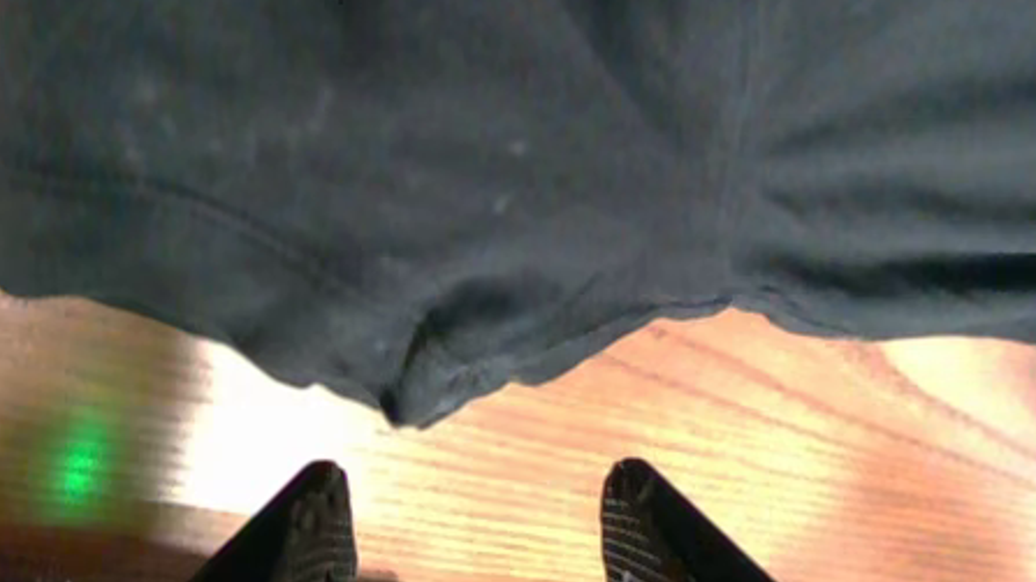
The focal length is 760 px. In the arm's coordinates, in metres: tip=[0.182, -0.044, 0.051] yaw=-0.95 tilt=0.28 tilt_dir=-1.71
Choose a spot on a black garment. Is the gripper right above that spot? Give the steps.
Black garment: pixel (476, 89)
Going straight down, the gripper lands at: (405, 203)
Error right in the image ~ 0.013 m
Error up in the image ~ 0.024 m
Image right, in the arm's axes = (cos(yaw), sin(yaw)) = (cos(-0.95), sin(-0.95)) = (0.582, -0.813)
Image up, in the arm's axes = (-sin(yaw), cos(yaw)) = (0.813, 0.582)
Move = error right * image right + error up * image up = 0.013 * (0.582, -0.813) + 0.024 * (0.813, 0.582) = (0.027, 0.003) m
Target = tip + move = (0.182, -0.044) + (0.027, 0.003) = (0.209, -0.041) m
Length of the move = sqrt(0.027**2 + 0.003**2) = 0.027 m
Lined up (within 0.02 m)? 0.027 >= 0.02, so no
